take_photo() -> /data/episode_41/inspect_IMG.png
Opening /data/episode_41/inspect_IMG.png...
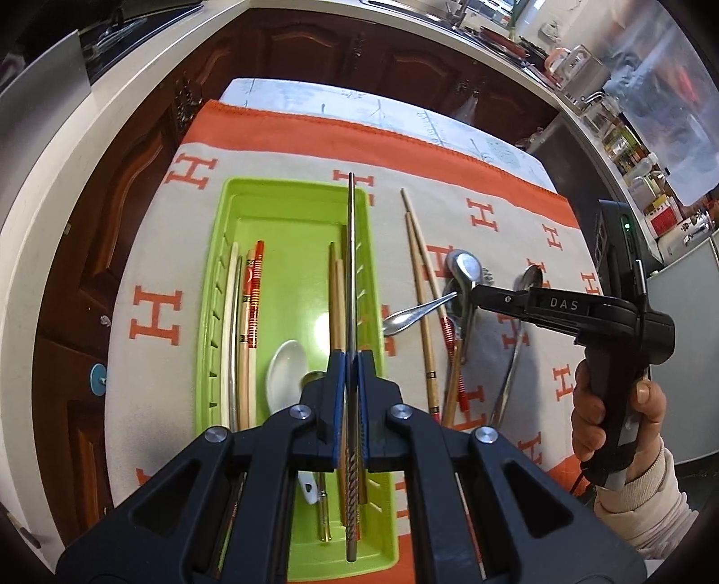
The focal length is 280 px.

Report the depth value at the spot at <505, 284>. Maybe 29.1 cm.
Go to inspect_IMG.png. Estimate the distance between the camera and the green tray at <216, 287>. That's 17.8 cm.
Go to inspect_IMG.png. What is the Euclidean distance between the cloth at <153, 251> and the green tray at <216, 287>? 8.3 cm
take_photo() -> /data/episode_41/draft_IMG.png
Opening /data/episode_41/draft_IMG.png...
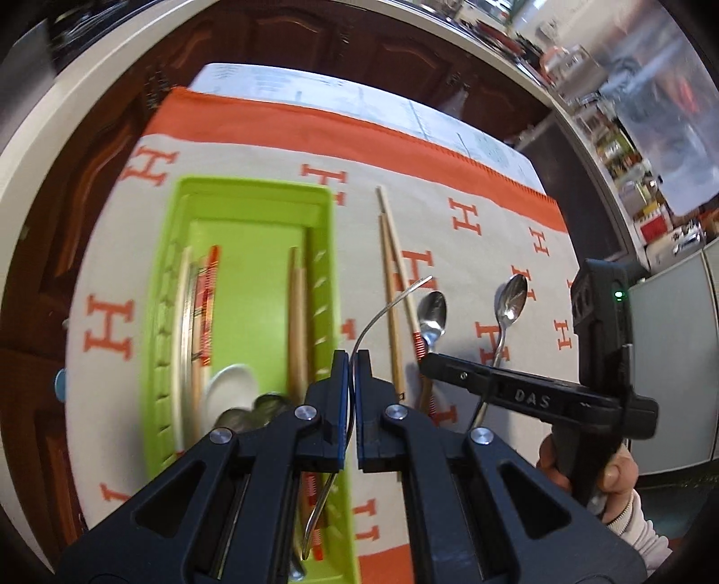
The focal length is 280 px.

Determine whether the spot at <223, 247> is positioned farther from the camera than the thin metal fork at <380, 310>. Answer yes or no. no
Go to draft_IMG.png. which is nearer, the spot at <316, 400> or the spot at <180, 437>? The spot at <316, 400> is closest.
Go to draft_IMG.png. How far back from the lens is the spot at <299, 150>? I'd estimate 25.8 cm.
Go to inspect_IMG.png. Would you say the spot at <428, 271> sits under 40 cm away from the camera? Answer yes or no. yes
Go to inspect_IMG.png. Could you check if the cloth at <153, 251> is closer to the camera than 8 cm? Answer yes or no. no
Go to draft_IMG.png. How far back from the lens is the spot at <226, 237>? 20.1 cm.
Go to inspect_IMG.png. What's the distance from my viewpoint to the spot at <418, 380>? 21.8 cm.
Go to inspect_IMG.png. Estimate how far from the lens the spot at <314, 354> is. The depth is 20.4 cm.
